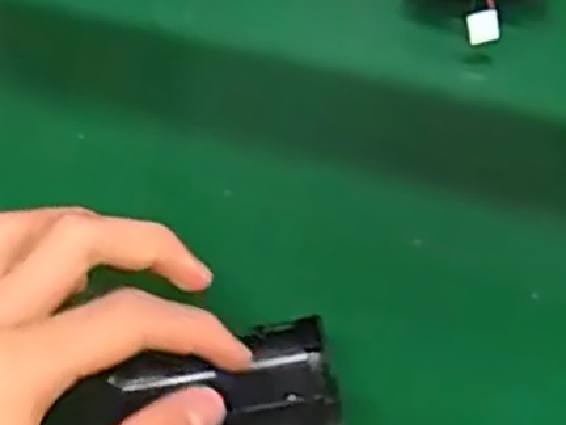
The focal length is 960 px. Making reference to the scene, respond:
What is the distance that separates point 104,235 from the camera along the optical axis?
1.010ft

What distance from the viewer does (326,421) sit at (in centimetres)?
32.4

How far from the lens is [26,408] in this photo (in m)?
0.266

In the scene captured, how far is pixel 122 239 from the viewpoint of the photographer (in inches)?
12.31

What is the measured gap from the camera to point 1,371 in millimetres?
265

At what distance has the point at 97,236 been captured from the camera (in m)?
0.307

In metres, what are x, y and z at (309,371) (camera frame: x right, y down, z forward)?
(0.009, 0.056, 0.341)

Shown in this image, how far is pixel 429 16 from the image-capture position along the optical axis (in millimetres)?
449

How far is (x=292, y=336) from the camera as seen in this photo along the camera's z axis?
336mm

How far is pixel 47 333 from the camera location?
0.276 meters

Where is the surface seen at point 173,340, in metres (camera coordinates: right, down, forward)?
(-0.034, 0.040, 0.296)
